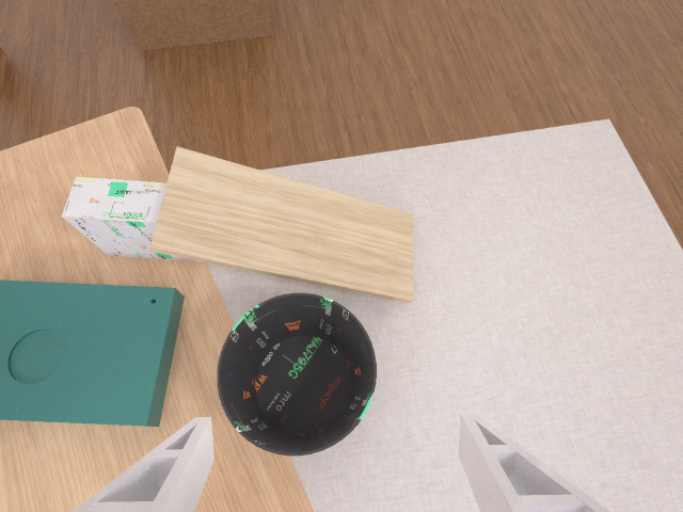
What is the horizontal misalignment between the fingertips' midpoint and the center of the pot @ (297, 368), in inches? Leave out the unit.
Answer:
2.3
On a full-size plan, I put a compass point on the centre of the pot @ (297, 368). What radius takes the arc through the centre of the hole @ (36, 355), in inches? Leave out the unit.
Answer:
9.6
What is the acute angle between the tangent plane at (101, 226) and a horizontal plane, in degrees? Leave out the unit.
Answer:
90
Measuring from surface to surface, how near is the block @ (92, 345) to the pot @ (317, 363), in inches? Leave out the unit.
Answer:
2.9
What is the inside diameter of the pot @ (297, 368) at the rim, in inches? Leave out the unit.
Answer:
4.7
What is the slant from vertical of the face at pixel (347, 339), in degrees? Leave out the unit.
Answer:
11
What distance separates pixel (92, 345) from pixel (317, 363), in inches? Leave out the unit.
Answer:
8.2
